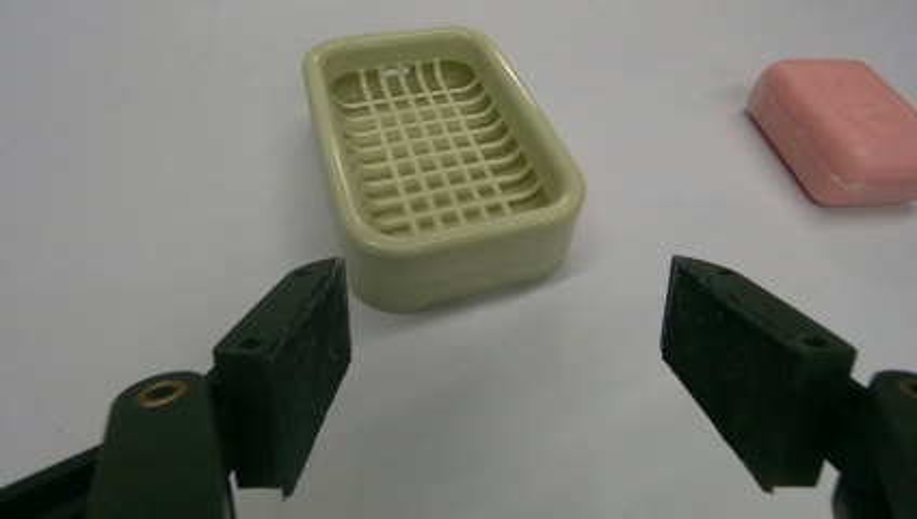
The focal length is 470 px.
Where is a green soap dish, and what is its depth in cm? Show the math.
Location: (457, 189)
Edge pixels: (328, 185), (554, 134)
Size in the image = √((554 − 328)² + (185 − 134)²) = 232 px
True size ≈ 8.4 cm
Distance from the camera = focal length × true size / size in the image = 470 × 8.4 / 232 = 17.0 cm
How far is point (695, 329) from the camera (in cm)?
8.9
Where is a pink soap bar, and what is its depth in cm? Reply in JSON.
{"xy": [835, 120], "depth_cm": 20.1}
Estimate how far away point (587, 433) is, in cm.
14.4
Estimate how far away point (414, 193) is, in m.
0.18
